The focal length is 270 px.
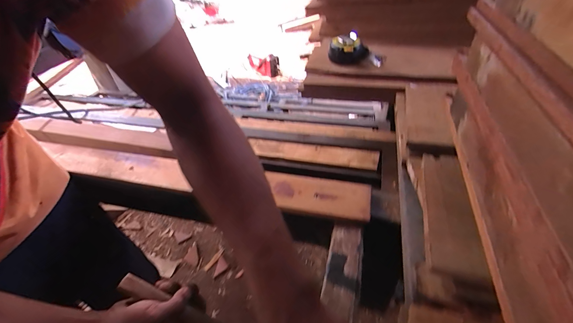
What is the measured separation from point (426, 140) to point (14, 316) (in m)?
0.57

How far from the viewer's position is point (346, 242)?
344 mm

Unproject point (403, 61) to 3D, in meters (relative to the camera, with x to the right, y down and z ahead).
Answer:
(0.254, -0.216, 0.574)

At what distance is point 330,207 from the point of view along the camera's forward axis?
1.240 feet

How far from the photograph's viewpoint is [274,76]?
7.266ft

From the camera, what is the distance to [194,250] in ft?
3.75

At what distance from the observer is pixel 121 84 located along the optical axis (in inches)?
64.51

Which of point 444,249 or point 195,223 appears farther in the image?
point 195,223

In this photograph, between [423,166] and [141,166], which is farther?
[141,166]

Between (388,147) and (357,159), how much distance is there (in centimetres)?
16.6

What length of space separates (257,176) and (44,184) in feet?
1.31

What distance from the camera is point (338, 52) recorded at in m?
0.58

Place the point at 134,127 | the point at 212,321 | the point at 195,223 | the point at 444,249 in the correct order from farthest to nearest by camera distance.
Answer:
the point at 195,223
the point at 134,127
the point at 212,321
the point at 444,249

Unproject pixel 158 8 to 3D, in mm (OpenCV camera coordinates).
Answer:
(-116, -139, 242)

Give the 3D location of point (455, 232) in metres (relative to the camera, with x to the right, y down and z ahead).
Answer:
(0.172, 0.072, 0.271)

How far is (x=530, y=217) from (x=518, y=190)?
0.070 feet

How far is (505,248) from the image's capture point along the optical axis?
0.18 m

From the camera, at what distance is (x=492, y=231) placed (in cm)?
20.1

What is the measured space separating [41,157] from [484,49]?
63.6 centimetres

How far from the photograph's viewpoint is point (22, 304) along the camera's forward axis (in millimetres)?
321

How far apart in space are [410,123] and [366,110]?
82.2 cm

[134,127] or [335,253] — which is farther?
[134,127]

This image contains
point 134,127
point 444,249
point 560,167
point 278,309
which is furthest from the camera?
point 134,127
